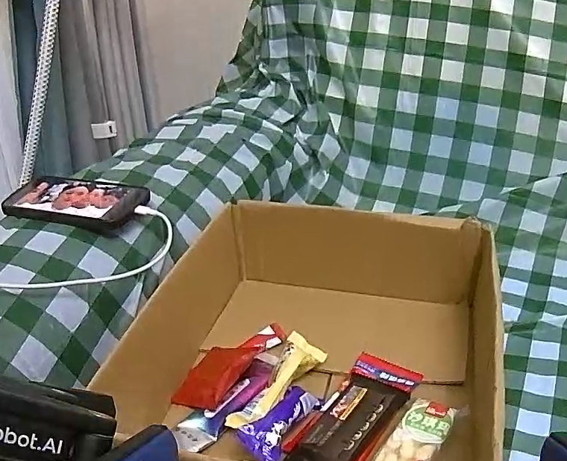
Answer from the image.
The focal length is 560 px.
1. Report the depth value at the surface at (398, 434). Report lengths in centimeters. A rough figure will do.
Around 40 cm.
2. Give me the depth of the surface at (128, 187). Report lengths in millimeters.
Looks like 569 mm.
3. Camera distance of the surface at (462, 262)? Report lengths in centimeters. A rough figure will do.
Roughly 56 cm.
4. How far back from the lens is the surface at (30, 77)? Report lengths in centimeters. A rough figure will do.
It's 99 cm away.
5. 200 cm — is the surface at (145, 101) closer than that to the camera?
yes
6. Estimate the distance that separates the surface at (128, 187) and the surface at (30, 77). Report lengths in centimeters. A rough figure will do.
About 60 cm.
